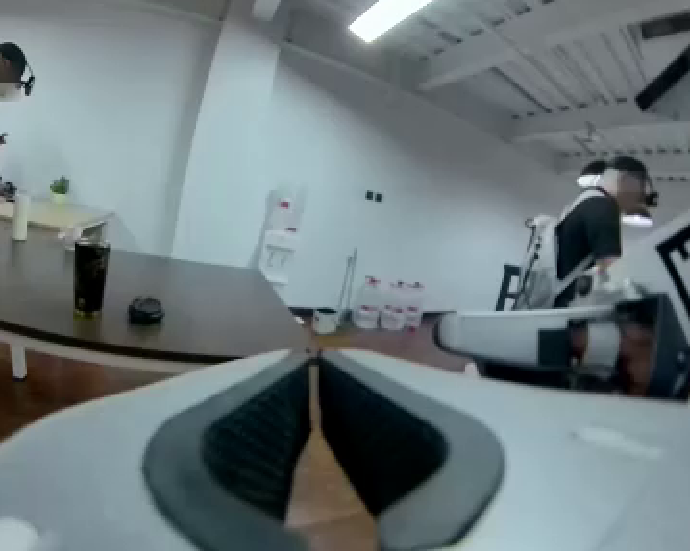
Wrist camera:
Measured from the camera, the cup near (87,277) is 0.458 meters away.
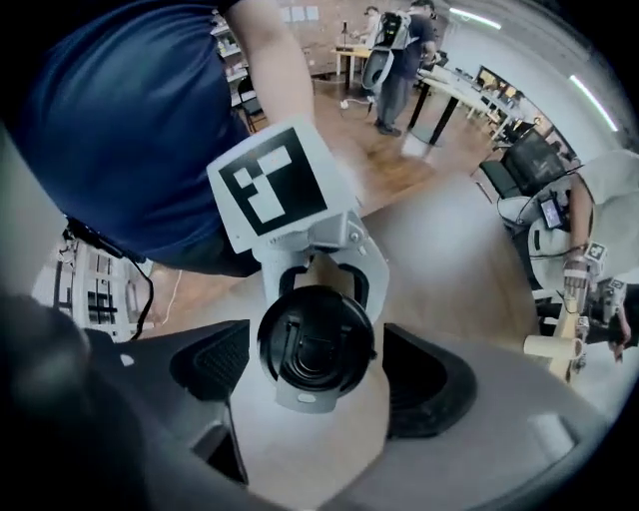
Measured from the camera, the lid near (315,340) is 0.115 meters away.
